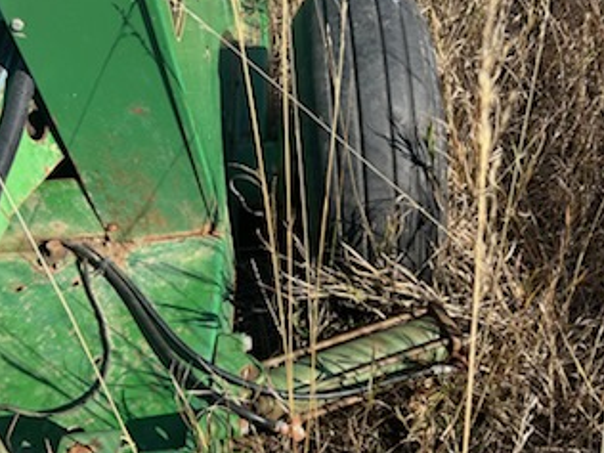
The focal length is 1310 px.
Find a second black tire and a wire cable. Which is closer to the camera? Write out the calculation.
Second black tire: at (369, 123), depth ≈ 302.7 cm
Wire cable: at (194, 360), depth ≈ 269.9 cm
Compare the depths: 269.9 < 302.7
Closer to the camera: wire cable
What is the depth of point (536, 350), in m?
2.999
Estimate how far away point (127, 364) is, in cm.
277.1
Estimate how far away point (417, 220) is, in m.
3.097
